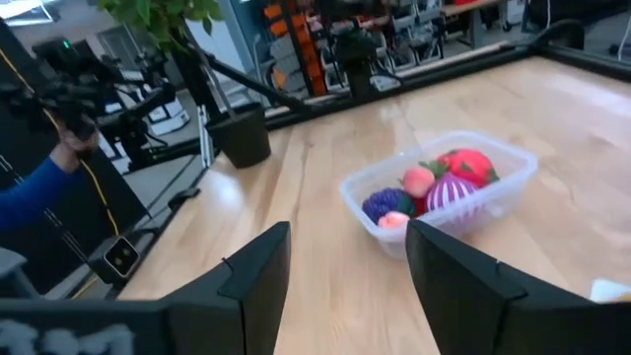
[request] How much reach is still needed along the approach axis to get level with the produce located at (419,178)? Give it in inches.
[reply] About 7.7 in.
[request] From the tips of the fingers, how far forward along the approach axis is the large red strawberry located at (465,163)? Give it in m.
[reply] About 0.215 m.
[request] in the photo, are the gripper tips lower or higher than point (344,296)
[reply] Higher.
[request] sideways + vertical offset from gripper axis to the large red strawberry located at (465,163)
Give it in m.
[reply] Right 0.142 m, down 0.043 m.
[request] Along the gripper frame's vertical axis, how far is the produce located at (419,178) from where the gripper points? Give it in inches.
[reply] Down 2.1 in.
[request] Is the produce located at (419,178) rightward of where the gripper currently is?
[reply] Yep.
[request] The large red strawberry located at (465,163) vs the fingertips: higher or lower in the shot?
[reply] Higher.
